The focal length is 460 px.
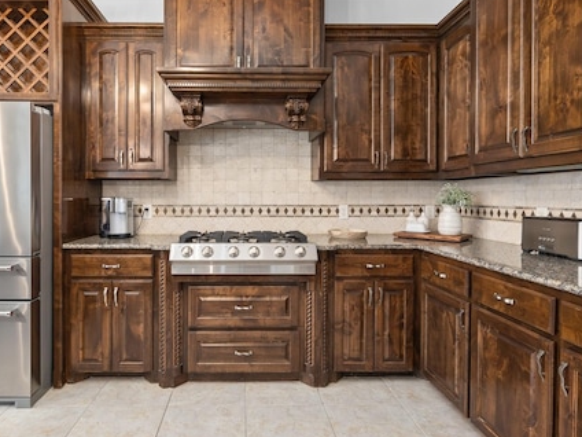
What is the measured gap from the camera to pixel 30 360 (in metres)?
2.47

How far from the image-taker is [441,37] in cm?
331

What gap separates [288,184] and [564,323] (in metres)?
2.20

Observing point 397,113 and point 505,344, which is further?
point 397,113

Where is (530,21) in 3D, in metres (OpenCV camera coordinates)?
(1.08, -0.90, 2.21)

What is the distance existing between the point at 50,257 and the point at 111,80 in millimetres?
1286

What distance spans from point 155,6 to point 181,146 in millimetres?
1164

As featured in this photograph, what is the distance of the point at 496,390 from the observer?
7.19 feet

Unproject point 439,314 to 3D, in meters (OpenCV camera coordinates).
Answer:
(0.84, 0.54, 2.75)

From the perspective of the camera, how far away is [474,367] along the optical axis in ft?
7.87

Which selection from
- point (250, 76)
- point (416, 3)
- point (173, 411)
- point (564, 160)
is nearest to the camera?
point (564, 160)

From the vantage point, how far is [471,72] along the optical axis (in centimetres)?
278

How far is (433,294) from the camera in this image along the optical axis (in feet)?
9.29

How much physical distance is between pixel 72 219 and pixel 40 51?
42.5 inches

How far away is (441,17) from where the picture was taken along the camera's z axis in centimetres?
381

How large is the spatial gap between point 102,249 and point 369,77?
2168 mm

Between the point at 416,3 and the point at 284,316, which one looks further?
the point at 416,3

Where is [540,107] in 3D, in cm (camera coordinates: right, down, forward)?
(109, -49, 216)

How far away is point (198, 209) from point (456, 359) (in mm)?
2029

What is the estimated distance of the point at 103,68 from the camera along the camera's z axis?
3.04m

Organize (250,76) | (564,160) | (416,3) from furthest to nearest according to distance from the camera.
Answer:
(416,3), (250,76), (564,160)

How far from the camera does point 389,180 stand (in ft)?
12.1

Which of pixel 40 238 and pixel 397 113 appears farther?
pixel 397 113
